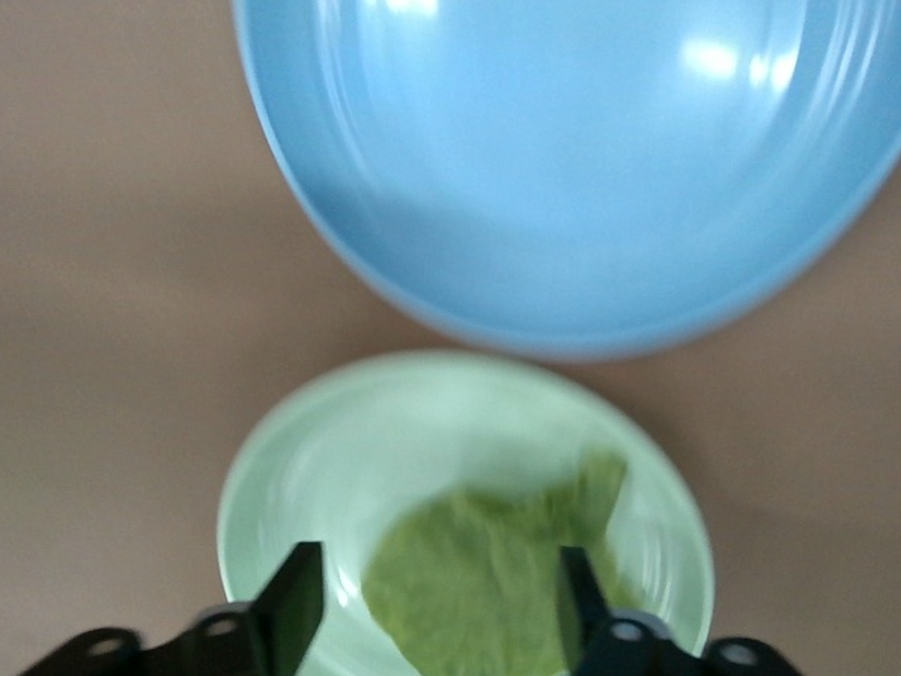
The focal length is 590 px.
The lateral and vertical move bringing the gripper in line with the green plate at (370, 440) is 3.3 centimeters to the left and 2.7 centimeters up.
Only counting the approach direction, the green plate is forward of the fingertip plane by 7.4 centimeters.
